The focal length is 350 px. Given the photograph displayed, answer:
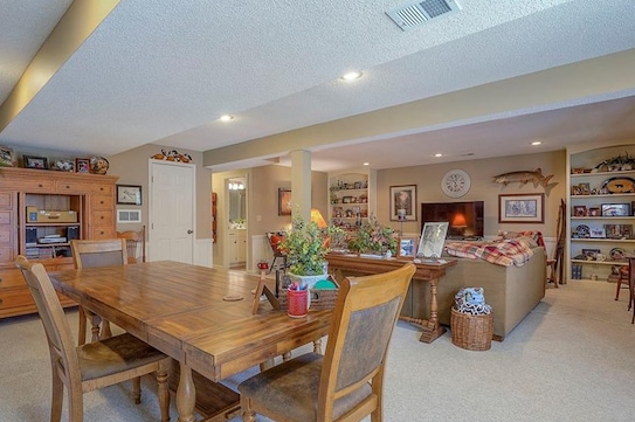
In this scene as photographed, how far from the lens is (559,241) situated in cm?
634

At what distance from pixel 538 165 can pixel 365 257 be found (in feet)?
16.2

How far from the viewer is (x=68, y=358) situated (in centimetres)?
144

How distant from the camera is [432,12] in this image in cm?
168

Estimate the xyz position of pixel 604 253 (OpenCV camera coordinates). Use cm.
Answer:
(493, 74, 631)

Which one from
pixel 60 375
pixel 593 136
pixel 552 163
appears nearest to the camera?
pixel 60 375

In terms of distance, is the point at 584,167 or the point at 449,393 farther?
the point at 584,167

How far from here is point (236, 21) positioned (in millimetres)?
1690

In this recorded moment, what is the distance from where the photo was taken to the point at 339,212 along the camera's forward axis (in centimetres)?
946

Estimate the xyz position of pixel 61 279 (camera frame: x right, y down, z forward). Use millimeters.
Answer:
(-1759, 474, 2283)

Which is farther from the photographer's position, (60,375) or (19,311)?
(19,311)

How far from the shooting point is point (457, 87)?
3236 mm

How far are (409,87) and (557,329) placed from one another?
2858mm

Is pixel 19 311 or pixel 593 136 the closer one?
pixel 19 311

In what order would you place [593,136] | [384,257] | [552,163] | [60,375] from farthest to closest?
[552,163], [593,136], [384,257], [60,375]

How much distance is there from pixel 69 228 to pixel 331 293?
4064 millimetres

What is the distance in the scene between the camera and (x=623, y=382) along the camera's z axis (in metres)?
2.50

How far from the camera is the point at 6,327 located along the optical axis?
3458 millimetres

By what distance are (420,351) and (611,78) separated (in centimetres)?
252

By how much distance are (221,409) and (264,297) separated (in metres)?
0.61

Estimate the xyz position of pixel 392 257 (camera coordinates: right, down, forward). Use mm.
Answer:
(778, 498, 3715)

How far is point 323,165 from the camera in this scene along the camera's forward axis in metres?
7.88

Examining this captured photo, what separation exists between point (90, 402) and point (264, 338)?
164 centimetres
